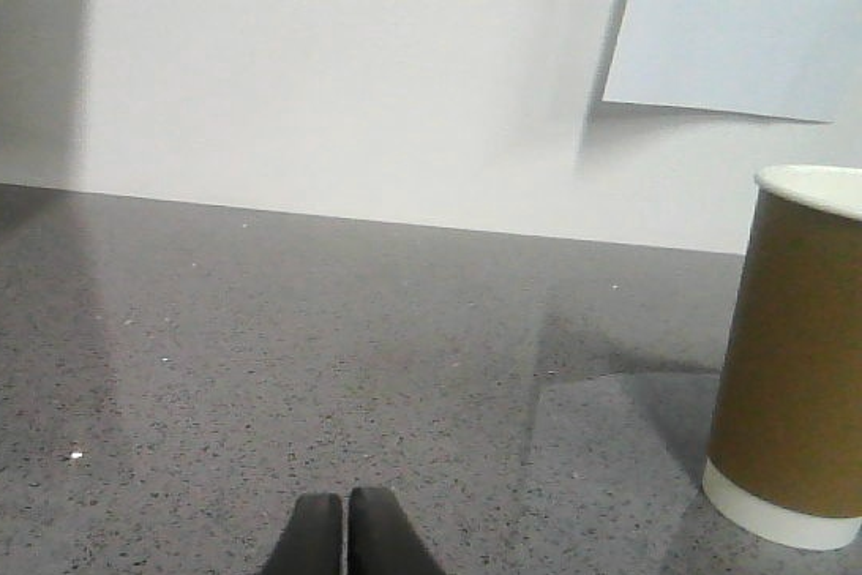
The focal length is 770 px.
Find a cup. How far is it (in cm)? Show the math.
Pixel: (783, 473)
Edge pixels: (782, 166), (782, 542)
Size in the image = 542 - 166 = 376 px
Actual size ≈ 14.1 cm
Depth = focal length · actual size / size in the image = 770 · 14.1 / 376 = 28.9 cm
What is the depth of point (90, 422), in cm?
32.9
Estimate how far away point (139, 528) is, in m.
0.268
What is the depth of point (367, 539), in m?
0.098
